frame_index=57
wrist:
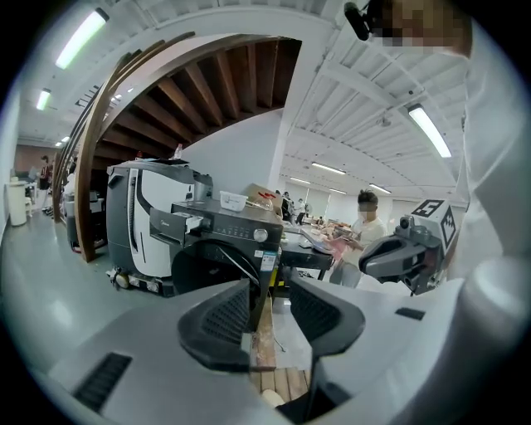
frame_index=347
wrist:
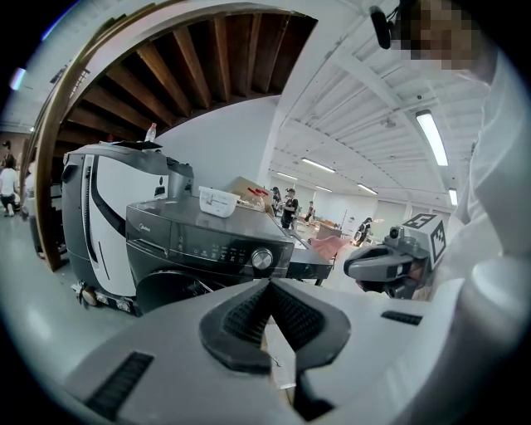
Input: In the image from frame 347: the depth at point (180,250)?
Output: 32 cm
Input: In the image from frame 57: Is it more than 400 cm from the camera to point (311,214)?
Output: yes
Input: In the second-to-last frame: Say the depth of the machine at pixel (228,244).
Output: 57 cm
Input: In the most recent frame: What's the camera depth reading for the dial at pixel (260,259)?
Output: 36 cm
